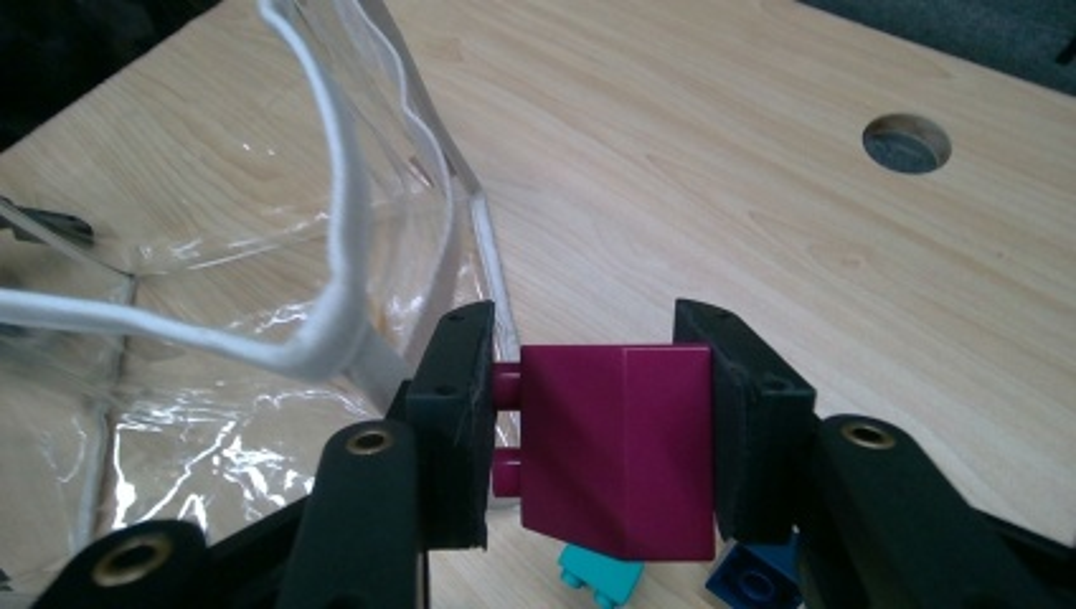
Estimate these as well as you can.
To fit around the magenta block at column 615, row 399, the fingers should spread 2.9 cm.
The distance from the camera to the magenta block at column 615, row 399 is 8.5 cm.
